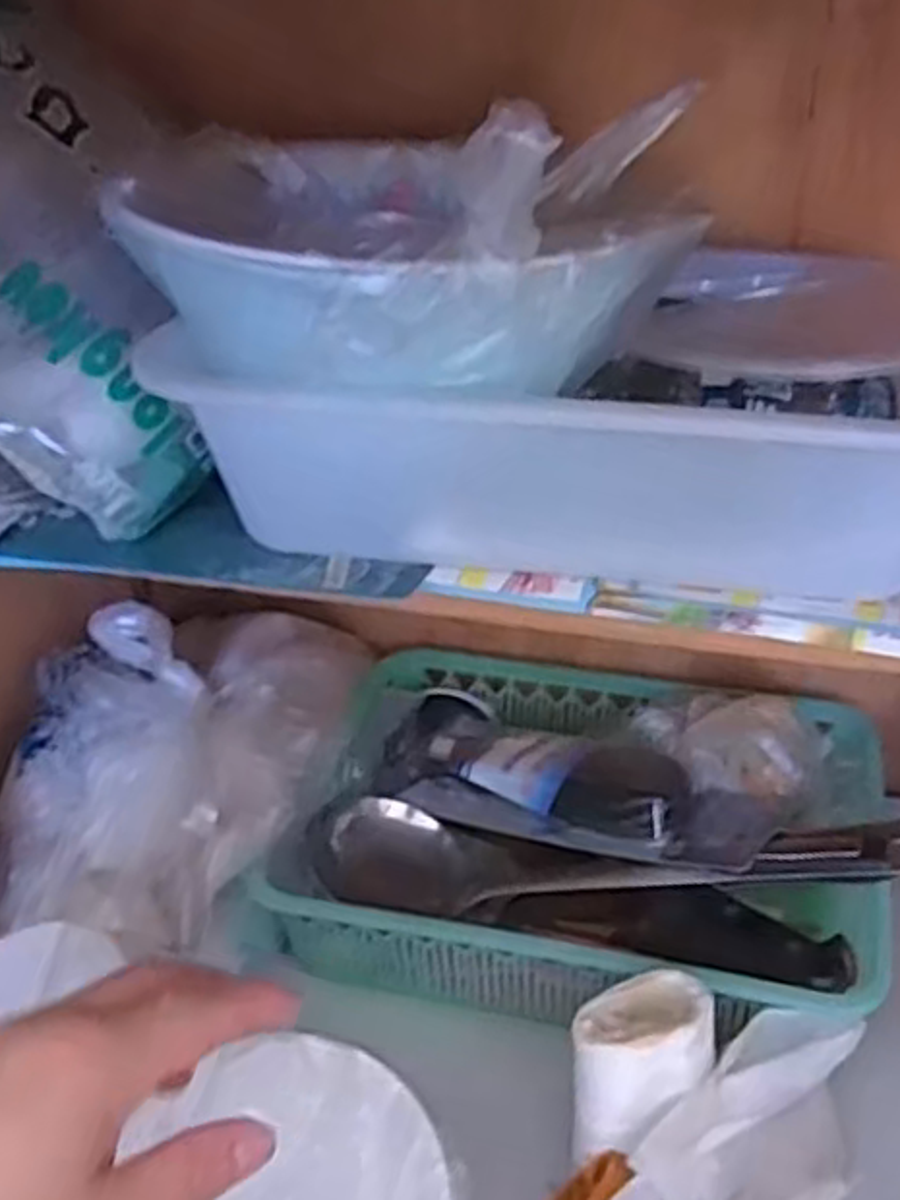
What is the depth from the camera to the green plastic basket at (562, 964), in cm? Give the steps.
Opposite edges: (257, 869), (894, 952)
True span across the line of sight ≈ 36.9 cm
Span in the image = √((894 − 257)² + (952 − 869)²) = 642 px
Focal length ≈ 1100 px
Distance from the camera = focal length × true span / span in the image = 1100 × 36.9 / 642 = 63.2 cm
